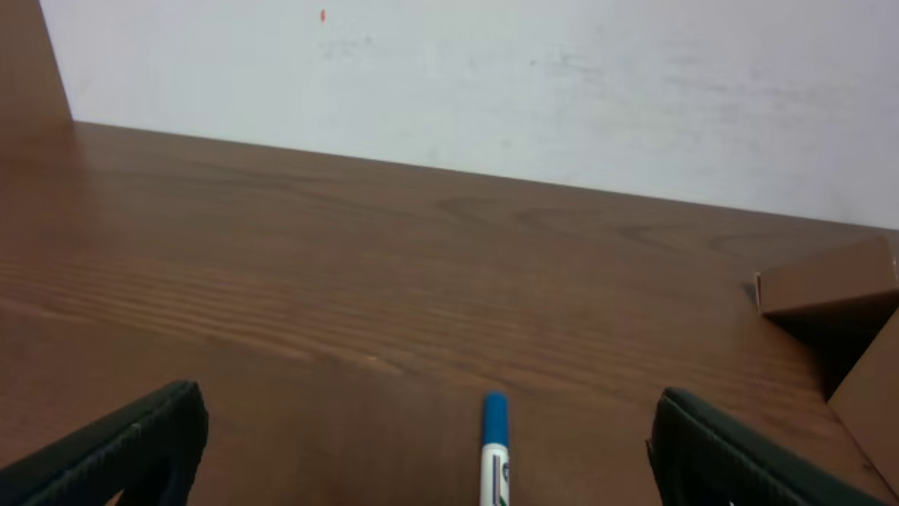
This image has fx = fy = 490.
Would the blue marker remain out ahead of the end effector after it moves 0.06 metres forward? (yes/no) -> yes
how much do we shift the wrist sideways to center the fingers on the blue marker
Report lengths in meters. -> 0.043 metres right
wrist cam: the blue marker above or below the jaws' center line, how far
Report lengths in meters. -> 0.144 metres down
